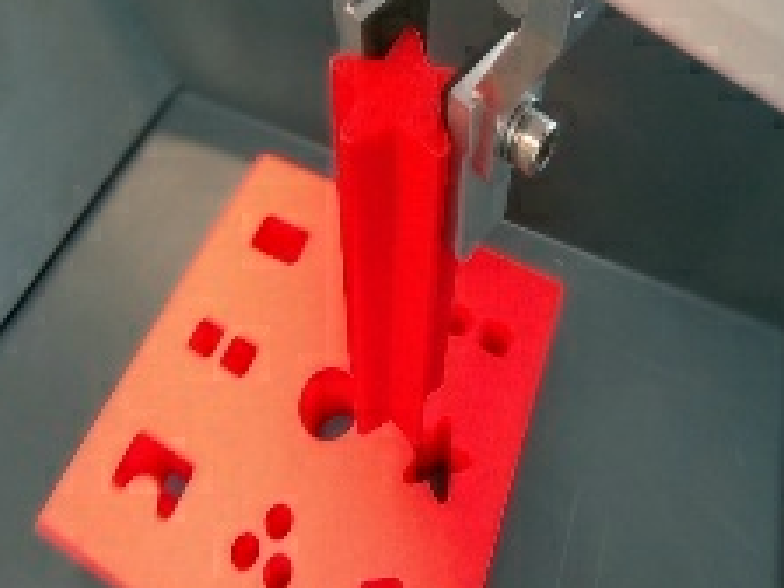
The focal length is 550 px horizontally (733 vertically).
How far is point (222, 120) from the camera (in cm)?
49.8
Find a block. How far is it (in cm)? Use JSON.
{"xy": [229, 484], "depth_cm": 30.1}
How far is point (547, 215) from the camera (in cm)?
42.2
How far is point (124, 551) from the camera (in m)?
0.287
